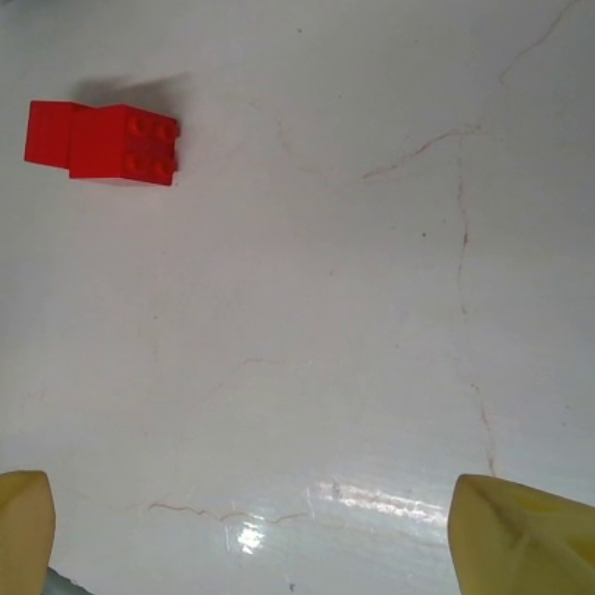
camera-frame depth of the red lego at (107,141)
About 0.253m
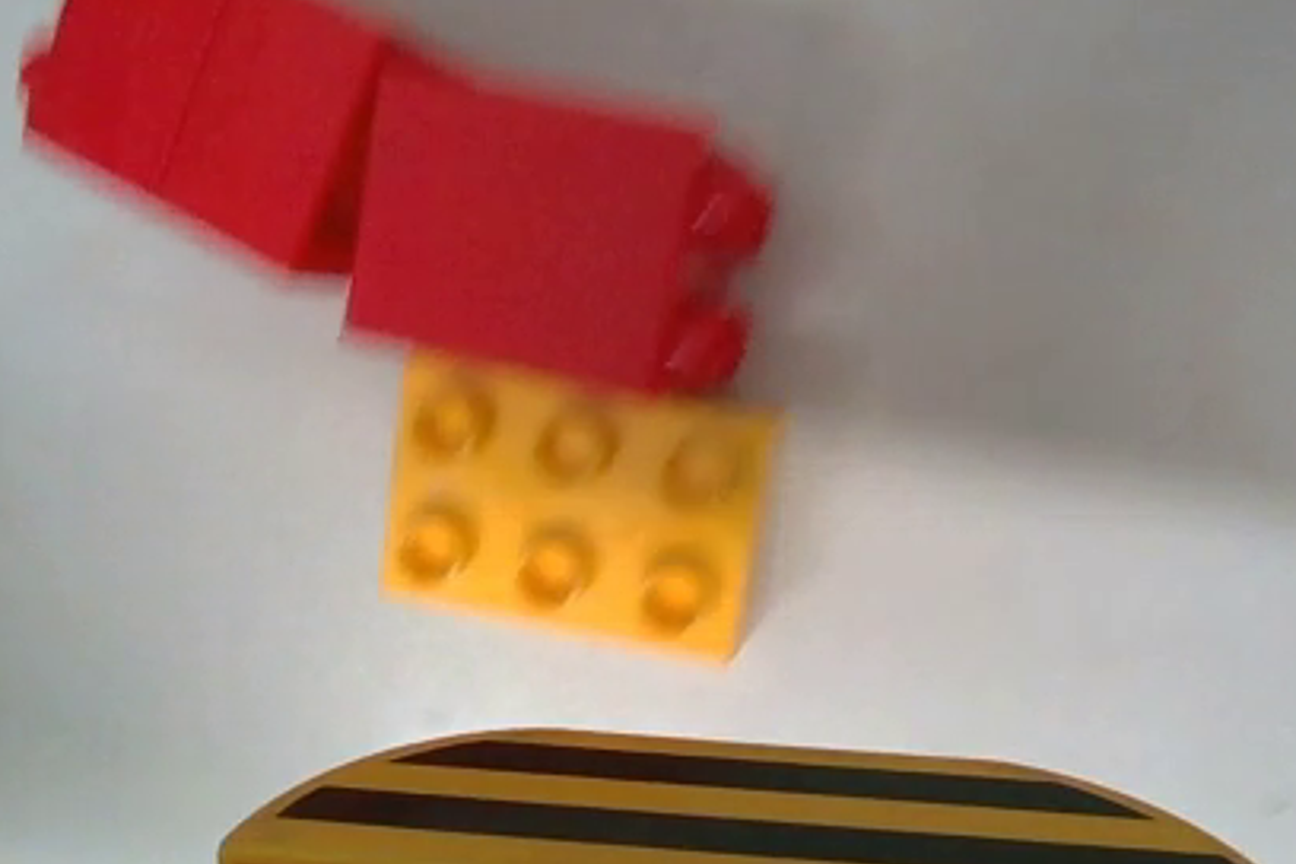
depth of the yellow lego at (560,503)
About 0.156m
